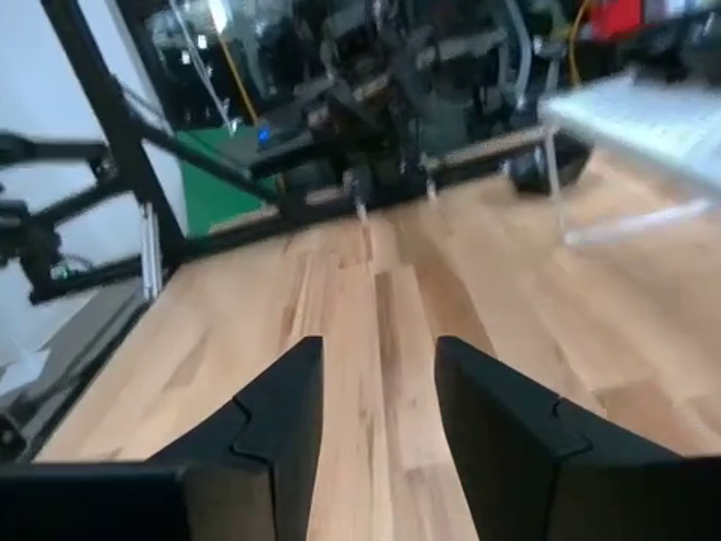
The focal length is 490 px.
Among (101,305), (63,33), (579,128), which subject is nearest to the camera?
(579,128)

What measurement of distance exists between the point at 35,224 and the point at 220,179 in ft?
1.092

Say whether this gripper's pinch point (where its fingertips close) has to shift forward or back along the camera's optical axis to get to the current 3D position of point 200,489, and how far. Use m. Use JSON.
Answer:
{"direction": "back", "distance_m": 0.073}

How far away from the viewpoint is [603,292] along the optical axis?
0.400 metres

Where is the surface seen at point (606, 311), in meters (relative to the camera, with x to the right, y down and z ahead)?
(0.186, 0.031, 0.378)

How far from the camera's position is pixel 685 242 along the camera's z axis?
430 mm

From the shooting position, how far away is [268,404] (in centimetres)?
7.2

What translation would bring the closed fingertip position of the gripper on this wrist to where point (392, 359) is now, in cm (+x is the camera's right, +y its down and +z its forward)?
(2.0, 5.3, 28.9)

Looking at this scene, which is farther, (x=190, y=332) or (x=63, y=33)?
(x=63, y=33)

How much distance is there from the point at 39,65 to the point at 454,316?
2.633 m

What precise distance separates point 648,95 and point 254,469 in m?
0.405

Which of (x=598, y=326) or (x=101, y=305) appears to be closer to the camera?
(x=598, y=326)

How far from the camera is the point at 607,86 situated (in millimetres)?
421

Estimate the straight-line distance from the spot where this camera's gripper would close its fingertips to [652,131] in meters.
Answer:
0.265

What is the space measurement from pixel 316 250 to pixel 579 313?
0.373 meters

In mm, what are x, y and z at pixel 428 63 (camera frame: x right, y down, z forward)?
(84, -256, 610)

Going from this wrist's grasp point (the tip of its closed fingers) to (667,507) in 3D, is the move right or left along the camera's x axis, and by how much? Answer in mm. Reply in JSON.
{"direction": "right", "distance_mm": 20}

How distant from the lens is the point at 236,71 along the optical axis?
11.956 feet

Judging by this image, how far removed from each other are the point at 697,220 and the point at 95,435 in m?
0.576

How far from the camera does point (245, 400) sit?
7.3 centimetres

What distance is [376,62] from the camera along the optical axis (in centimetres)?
58.9

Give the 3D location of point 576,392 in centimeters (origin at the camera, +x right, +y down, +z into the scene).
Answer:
(13.6, 7.7, 31.4)

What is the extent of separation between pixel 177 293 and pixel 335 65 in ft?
1.226

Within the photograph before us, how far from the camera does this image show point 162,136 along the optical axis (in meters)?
0.708

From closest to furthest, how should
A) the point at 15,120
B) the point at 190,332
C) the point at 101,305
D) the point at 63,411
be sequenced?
the point at 63,411
the point at 190,332
the point at 101,305
the point at 15,120

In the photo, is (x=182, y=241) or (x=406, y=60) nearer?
(x=406, y=60)

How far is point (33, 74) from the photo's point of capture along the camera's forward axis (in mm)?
2238
